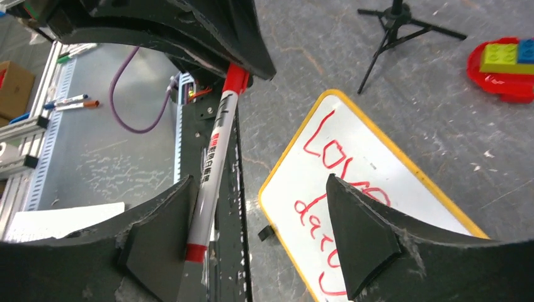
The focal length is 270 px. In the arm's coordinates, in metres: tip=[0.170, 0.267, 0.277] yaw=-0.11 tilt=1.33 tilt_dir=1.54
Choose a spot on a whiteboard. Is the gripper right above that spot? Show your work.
Whiteboard: at (340, 145)
Going straight down, the gripper lands at: (313, 232)
Gap right in the picture ≈ 0.043 m
Gap up in the picture ≈ 0.077 m
Picture right, in the arm's axes = (cos(yaw), sin(yaw)) = (cos(-0.11), sin(-0.11)) = (0.994, -0.110)
Picture up, in the arm's axes = (-sin(yaw), cos(yaw)) = (0.110, 0.994)
Move = gap right * picture right + gap up * picture up = 0.043 * (0.994, -0.110) + 0.077 * (0.110, 0.994) = (0.051, 0.072) m
Goal = tip + move = (0.170, 0.267) + (0.051, 0.072) = (0.221, 0.339) m
Length of the move = sqrt(0.051^2 + 0.072^2) = 0.088 m
Lined up (within 0.02 m)? 0.088 >= 0.02, so no
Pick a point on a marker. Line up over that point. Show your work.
Marker: at (236, 81)
Going straight down, the gripper lands at: (313, 232)
Gap right in the picture ≈ -0.015 m
Gap up in the picture ≈ 0.066 m
Picture right, in the arm's axes = (cos(yaw), sin(yaw)) = (cos(-0.11), sin(-0.11)) = (0.994, -0.110)
Picture up, in the arm's axes = (-sin(yaw), cos(yaw)) = (0.110, 0.994)
Move = gap right * picture right + gap up * picture up = -0.015 * (0.994, -0.110) + 0.066 * (0.110, 0.994) = (-0.008, 0.067) m
Goal = tip + move = (0.170, 0.267) + (-0.008, 0.067) = (0.162, 0.334) m
Length of the move = sqrt((-0.008)^2 + 0.067^2) = 0.067 m
Lined up already (within 0.02 m)? 0.067 >= 0.02, so no
